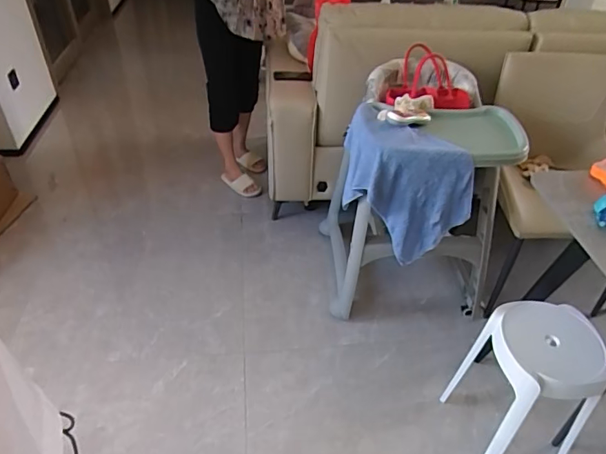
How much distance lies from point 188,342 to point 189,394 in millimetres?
216

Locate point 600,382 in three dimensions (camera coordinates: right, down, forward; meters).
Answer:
(0.700, 0.366, 1.091)

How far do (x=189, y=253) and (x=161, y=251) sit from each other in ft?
0.531

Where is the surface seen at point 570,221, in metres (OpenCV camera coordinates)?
(0.617, -0.012, 1.078)

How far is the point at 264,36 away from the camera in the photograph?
2.121 metres

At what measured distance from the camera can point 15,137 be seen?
8.078ft

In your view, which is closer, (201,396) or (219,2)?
(201,396)

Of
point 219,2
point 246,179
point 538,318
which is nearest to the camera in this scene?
point 538,318

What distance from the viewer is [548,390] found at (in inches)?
43.09

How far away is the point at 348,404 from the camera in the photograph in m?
1.537

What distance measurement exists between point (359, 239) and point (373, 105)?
443 mm

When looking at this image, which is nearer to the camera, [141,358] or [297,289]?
[141,358]

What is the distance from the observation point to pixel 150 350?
165.7 cm

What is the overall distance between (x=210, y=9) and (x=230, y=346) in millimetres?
1395

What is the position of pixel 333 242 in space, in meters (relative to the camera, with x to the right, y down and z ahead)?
(0.139, 0.075, 2.170)

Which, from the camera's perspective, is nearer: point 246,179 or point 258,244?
point 258,244

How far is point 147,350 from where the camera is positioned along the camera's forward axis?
165.8cm

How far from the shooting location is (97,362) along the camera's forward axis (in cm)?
161.0

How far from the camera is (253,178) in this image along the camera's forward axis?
2.617 meters

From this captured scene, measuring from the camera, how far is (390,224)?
146.4 centimetres

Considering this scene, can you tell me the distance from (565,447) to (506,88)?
1.236 meters

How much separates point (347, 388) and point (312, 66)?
52.30 inches

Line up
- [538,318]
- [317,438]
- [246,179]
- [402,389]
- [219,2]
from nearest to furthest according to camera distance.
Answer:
1. [538,318]
2. [317,438]
3. [402,389]
4. [219,2]
5. [246,179]
